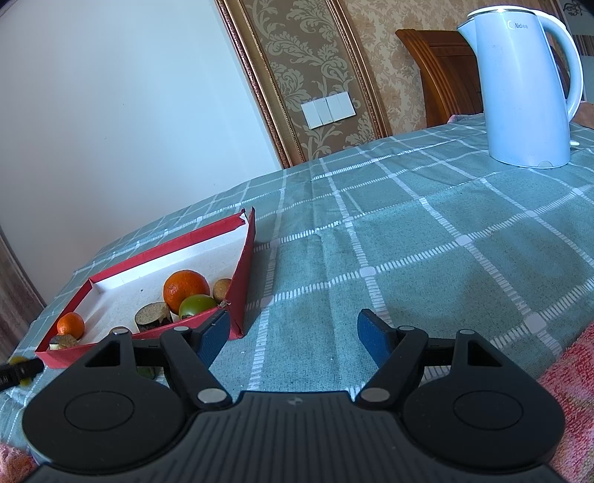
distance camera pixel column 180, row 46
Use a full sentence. Pixel column 180, row 46 lies at roughly 0.699 m from the camera.
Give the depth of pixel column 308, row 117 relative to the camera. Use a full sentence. The estimated depth of pixel column 308, row 117 from the camera is 0.824 m.
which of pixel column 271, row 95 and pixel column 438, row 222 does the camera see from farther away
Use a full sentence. Between pixel column 271, row 95 and pixel column 438, row 222, the more distant from the lens is pixel column 271, row 95.
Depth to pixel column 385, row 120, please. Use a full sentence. In camera coordinates, pixel column 385, row 120 has a depth of 0.898 m.
